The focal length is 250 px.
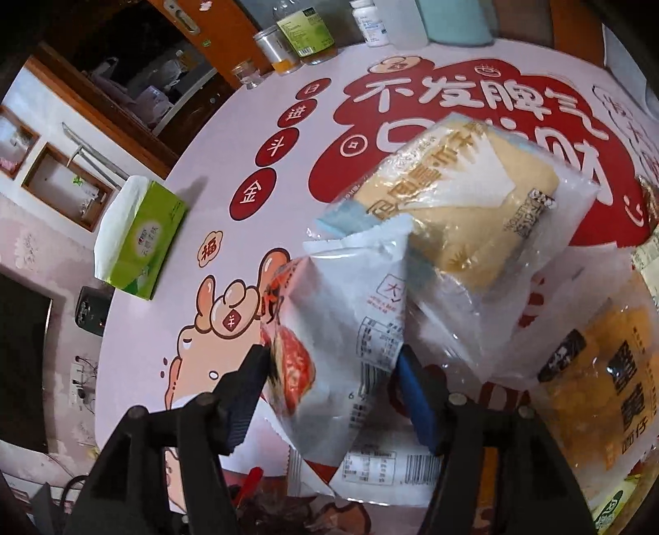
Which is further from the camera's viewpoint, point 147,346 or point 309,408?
point 147,346

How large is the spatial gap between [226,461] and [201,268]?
173 mm

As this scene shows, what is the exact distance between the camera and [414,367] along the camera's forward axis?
9.3 cm

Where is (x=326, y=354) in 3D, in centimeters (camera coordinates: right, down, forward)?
(-0.2, 2.7, 9.4)

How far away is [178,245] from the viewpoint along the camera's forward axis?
0.26 metres

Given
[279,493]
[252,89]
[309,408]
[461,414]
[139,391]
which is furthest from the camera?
[252,89]

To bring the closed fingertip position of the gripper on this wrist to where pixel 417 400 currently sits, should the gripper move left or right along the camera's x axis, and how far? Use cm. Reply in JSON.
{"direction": "right", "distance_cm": 3.0}

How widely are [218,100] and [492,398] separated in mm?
1672

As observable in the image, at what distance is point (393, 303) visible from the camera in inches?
3.96

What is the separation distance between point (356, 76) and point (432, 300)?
318 millimetres

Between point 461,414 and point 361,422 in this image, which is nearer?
point 461,414

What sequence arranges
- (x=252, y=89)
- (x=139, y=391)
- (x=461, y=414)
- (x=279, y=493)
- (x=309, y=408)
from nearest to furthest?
(x=461, y=414)
(x=309, y=408)
(x=279, y=493)
(x=139, y=391)
(x=252, y=89)

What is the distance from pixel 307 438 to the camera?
0.286 ft

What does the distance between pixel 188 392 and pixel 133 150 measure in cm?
116.3

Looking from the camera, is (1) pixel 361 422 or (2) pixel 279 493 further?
(2) pixel 279 493

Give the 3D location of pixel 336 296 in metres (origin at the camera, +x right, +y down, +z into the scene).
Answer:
(0.003, 0.005, 0.106)

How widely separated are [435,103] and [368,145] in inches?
3.48

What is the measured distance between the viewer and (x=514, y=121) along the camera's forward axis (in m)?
0.14

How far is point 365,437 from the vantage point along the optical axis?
4.09 inches

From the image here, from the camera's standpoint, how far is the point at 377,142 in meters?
0.19

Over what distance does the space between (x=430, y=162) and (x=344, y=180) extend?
7.5 cm

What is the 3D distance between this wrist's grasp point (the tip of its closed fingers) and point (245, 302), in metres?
0.09

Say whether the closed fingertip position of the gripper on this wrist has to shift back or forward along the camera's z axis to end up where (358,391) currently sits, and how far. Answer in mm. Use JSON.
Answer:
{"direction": "back", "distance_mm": 37}

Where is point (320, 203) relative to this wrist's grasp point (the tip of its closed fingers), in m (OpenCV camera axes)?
(-0.009, -0.098, 0.056)

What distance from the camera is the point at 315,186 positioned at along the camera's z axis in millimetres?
194

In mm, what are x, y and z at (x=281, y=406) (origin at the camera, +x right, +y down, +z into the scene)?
(-20, 51, 94)

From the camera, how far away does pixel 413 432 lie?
0.10 m
